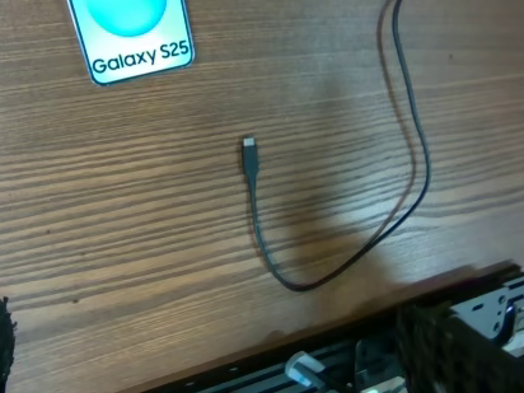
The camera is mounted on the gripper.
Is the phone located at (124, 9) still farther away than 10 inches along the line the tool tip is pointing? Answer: no
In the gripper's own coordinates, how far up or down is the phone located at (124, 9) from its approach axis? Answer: up 2.2 inches
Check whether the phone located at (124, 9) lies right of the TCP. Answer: no
